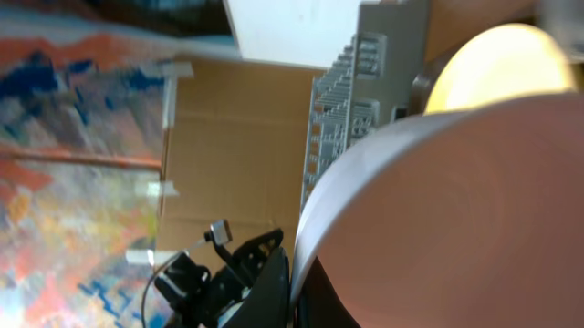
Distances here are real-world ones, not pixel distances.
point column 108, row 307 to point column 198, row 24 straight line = 110.1 centimetres
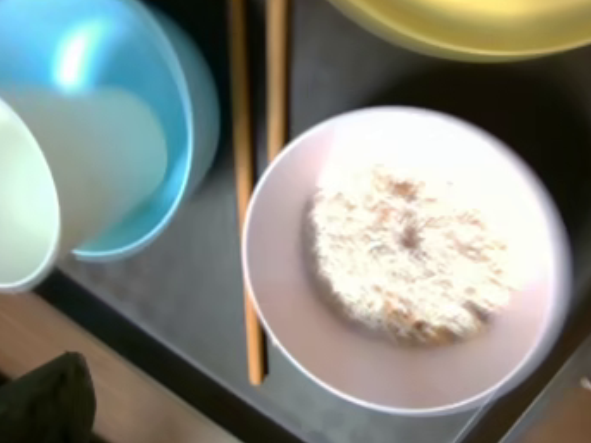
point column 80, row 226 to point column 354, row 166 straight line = 11.0 centimetres
